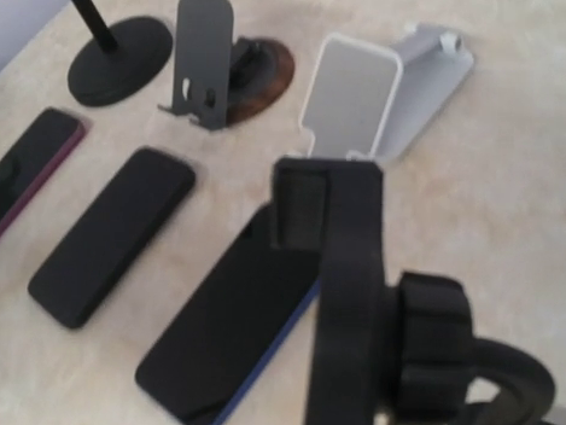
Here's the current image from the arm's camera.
The 3D distance between the surface at x=561, y=313 and the surface at x=244, y=360 comes to 17.7 centimeters.
The 3D distance between the surface at x=215, y=209 and the surface at x=112, y=7 comes to 35.2 centimeters.
The 3D distance between the surface at x=471, y=268 and the surface at x=121, y=158 comes to 30.0 centimeters.
